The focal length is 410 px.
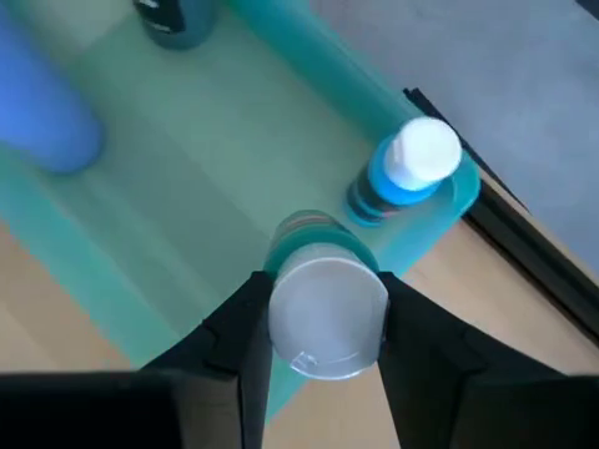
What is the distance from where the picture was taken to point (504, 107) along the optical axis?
1.228m

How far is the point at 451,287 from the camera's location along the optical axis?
262mm

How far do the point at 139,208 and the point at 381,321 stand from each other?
8.05 inches

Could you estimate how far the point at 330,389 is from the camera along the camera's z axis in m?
0.245

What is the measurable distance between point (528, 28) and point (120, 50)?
1.402 meters

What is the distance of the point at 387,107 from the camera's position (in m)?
0.236

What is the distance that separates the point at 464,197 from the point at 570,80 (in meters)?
1.365

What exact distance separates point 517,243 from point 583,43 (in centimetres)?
140.0

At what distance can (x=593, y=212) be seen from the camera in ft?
3.943

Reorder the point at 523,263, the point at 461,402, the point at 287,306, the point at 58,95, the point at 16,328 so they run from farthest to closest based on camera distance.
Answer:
the point at 523,263, the point at 16,328, the point at 58,95, the point at 287,306, the point at 461,402

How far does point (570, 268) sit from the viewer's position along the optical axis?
0.828ft

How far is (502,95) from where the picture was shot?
1.234 metres

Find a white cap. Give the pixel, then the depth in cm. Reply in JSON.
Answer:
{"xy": [321, 312], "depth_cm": 8.5}

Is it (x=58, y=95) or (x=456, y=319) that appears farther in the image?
(x=58, y=95)

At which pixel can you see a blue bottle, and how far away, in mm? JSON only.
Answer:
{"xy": [412, 170], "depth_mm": 160}

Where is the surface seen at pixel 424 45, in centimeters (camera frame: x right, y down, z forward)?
(38.3, -54.8, 123.9)

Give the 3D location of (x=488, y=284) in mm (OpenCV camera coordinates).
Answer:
(122, 39, 265)

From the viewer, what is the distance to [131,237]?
0.249m

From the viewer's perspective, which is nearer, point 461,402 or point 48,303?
point 461,402
